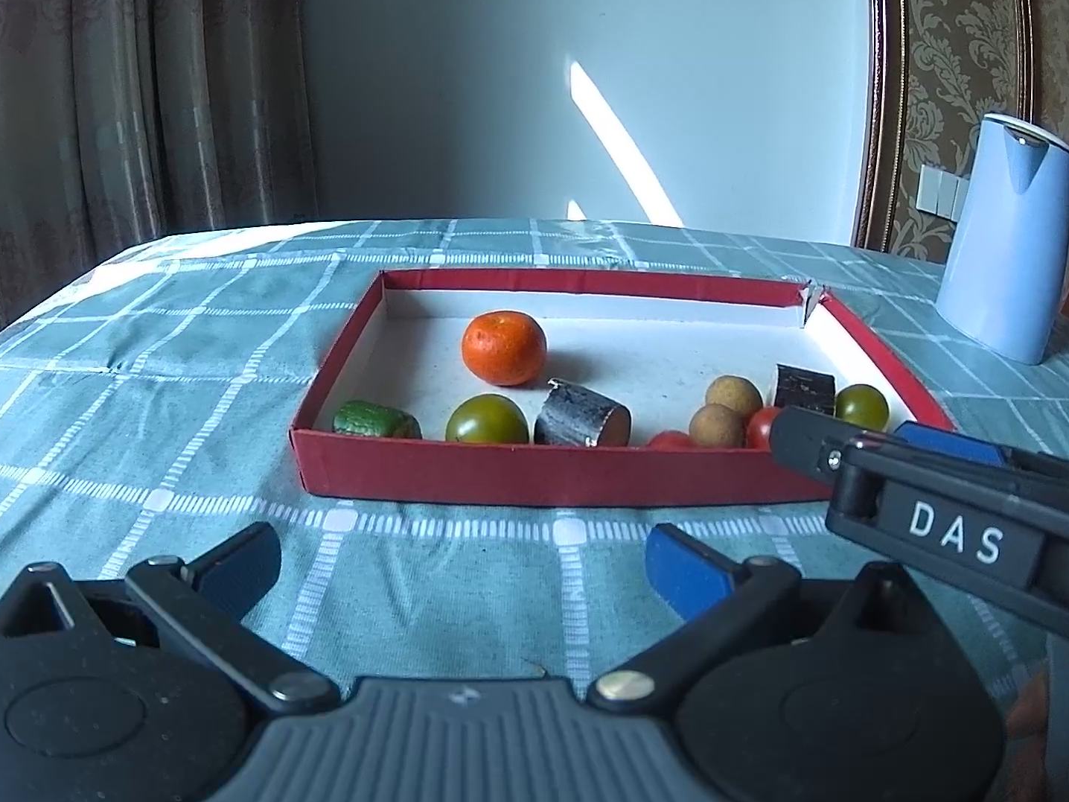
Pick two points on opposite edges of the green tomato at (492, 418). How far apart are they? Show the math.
Actual size ≈ 3.1 cm
Opposite edges: (450, 417), (524, 419)
Size in pixels = √((524 - 450)² + (419 - 417)²) = 74 px
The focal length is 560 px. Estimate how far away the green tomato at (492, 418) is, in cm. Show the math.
Distance from the camera = focal length · actual size / size in pixels = 560 · 3.1 / 74 = 23.5 cm
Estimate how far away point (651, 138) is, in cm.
98.2
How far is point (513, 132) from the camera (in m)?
1.078
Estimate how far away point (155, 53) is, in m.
0.748
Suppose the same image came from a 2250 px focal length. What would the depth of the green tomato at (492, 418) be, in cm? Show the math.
Distance from the camera = focal length · actual size / size in pixels = 2250 · 3.1 / 74 = 94.3 cm
